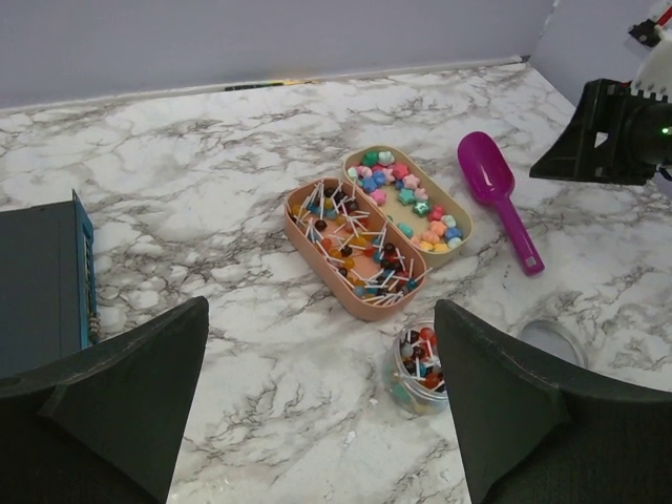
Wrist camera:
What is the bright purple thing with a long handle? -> A plastic scoop.
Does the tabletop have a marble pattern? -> Yes, it does.
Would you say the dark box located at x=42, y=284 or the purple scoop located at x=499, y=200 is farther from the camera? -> the purple scoop
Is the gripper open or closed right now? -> The gripper is open, with a wide gap between its two dark fingers.
